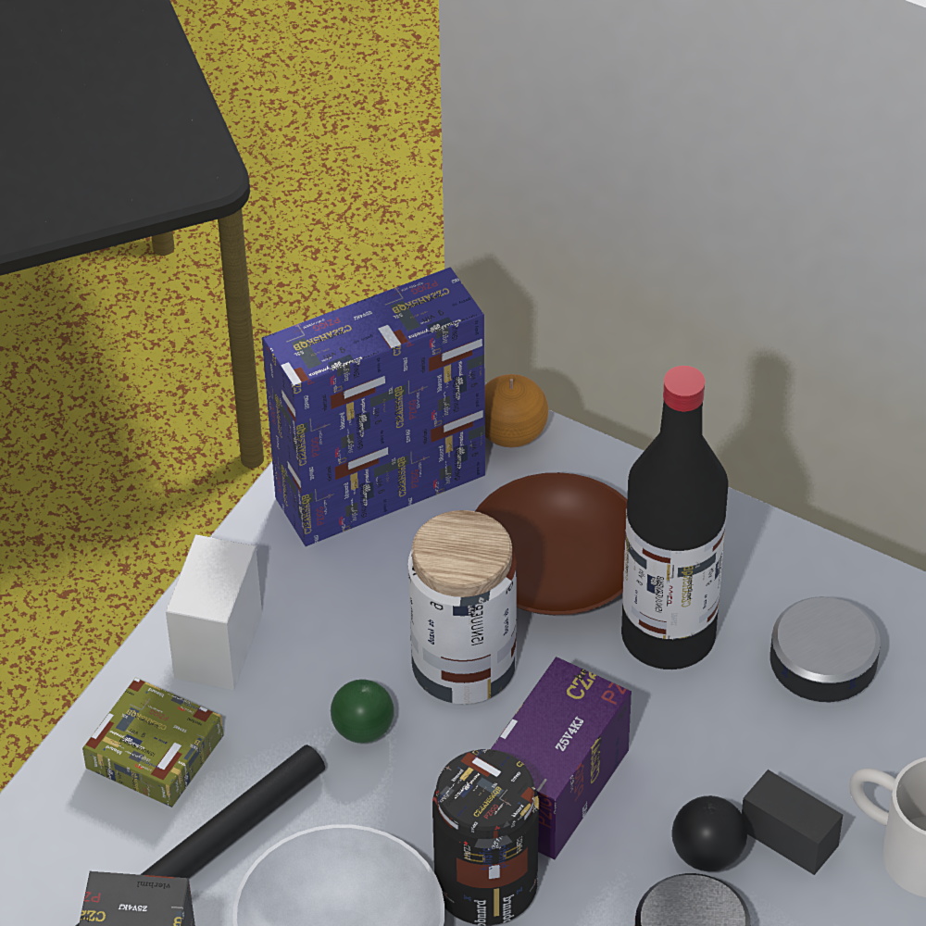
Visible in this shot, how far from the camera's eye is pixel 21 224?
350.8 cm

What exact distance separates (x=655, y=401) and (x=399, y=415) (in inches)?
14.70

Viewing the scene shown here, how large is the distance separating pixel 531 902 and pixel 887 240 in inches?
23.84

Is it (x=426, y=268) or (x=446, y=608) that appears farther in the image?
(x=426, y=268)

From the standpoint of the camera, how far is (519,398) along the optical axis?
2671 millimetres

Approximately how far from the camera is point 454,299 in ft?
8.362

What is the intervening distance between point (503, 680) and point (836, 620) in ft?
0.878

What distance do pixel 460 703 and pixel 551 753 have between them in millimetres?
142

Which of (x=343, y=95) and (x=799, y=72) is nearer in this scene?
(x=799, y=72)

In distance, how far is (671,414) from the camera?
7.754ft

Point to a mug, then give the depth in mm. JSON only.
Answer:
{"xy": [899, 821], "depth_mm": 2373}

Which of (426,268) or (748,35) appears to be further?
(426,268)

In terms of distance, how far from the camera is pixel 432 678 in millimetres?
2517

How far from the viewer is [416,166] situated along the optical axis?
4.216m

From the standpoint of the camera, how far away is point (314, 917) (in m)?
2.406

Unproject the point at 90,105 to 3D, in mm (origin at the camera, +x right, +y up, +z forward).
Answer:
(-420, 403, 3629)

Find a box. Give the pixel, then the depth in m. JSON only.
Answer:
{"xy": [214, 612], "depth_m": 2.488}

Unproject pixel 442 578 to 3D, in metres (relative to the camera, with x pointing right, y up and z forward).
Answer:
(-0.016, -0.087, 2.427)

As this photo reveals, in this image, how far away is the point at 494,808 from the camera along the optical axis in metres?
2.317
